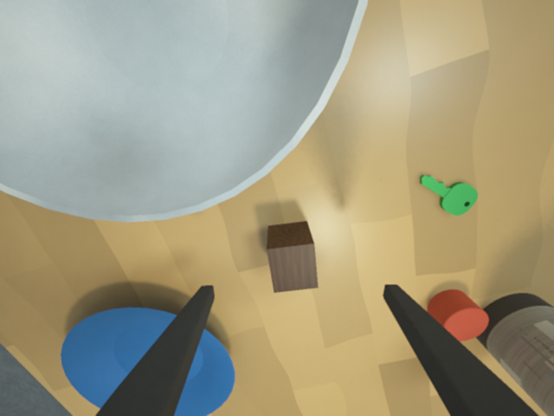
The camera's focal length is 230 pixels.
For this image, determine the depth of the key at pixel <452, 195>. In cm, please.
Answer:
Approximately 16.6 centimetres.
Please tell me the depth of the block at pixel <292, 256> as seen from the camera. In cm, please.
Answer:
Approximately 14.7 centimetres.
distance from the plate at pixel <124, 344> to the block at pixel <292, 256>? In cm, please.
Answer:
Approximately 18.7 centimetres.
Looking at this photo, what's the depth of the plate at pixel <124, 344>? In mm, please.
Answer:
Approximately 214 millimetres.
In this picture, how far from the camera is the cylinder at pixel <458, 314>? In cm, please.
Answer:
Approximately 18.1 centimetres.
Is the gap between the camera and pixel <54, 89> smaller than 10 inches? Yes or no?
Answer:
Yes.
